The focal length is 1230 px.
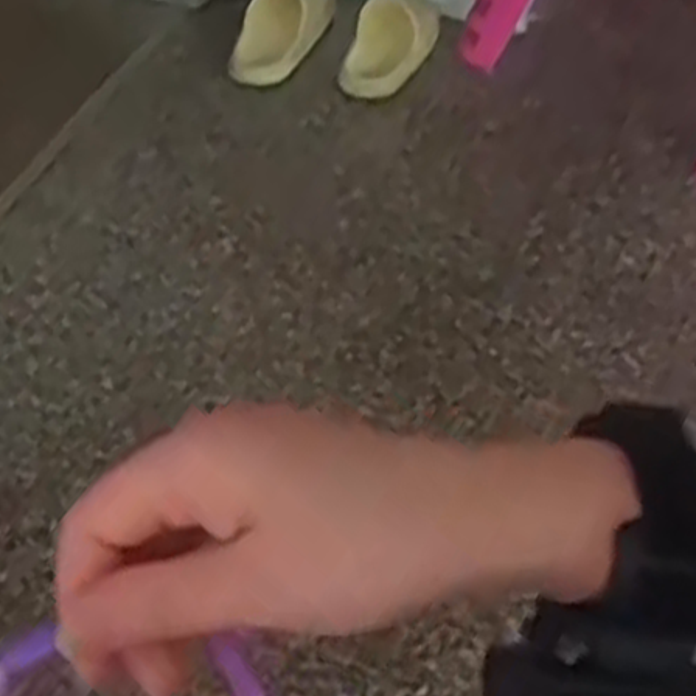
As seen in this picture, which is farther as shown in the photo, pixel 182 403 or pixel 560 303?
pixel 560 303

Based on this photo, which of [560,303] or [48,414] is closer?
[48,414]

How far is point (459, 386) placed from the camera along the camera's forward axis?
4.413ft

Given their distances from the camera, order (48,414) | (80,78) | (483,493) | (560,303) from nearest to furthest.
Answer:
(483,493)
(48,414)
(560,303)
(80,78)

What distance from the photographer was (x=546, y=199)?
5.079 ft

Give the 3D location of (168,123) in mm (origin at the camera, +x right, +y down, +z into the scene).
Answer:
(-236, -295, 1596)

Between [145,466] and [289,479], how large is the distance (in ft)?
0.122

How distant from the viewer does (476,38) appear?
1672mm

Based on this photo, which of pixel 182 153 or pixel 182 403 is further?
pixel 182 153

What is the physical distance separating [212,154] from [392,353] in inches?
15.77

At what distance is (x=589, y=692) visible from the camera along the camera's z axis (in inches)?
13.61

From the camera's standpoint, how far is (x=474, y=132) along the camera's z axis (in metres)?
1.588

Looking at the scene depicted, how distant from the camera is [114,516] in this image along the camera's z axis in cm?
32.1

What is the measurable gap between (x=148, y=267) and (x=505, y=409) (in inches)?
17.35

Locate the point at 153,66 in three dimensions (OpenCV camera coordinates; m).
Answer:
(-0.269, -0.388, 1.669)

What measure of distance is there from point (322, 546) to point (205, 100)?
138.6 centimetres

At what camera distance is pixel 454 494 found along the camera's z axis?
318mm

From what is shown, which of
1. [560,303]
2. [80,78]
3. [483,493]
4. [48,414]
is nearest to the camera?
[483,493]

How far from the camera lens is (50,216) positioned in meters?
1.458

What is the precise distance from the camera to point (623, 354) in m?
1.388

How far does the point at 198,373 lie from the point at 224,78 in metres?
0.516

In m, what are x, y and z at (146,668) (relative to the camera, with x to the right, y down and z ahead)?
(-0.052, 0.083, 0.324)

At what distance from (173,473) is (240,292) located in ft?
3.552
